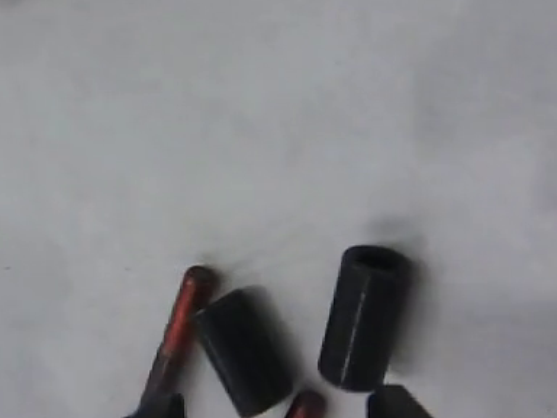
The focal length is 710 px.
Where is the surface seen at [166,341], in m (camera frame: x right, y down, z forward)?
(-0.035, 0.042, 0.224)

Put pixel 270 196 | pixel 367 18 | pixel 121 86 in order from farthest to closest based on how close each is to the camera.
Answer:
1. pixel 121 86
2. pixel 270 196
3. pixel 367 18

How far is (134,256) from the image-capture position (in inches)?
9.37

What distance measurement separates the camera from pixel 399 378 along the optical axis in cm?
19.3

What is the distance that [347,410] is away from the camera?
0.204m

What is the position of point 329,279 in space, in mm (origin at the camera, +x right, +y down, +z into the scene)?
(14, 20, 199)

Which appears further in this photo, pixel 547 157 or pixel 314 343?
pixel 314 343

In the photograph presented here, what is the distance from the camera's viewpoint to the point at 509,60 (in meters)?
0.164

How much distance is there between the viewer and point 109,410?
259 millimetres

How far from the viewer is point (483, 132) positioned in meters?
0.170

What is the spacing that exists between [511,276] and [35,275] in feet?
0.576

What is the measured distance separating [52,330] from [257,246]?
0.104m

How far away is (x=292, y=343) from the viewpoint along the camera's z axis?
21.0 centimetres

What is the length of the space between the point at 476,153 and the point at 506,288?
1.31 inches

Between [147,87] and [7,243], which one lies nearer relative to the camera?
[147,87]

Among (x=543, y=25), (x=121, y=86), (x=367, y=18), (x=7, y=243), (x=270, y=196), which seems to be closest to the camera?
(x=543, y=25)

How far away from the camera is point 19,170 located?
0.856 feet

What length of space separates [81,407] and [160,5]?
151mm

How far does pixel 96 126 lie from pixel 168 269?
0.053m

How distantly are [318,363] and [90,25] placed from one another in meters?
0.129

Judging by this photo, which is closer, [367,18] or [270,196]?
[367,18]

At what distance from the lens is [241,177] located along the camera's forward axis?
20.9 cm

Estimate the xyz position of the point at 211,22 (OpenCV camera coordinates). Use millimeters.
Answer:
(-19, -53, 205)
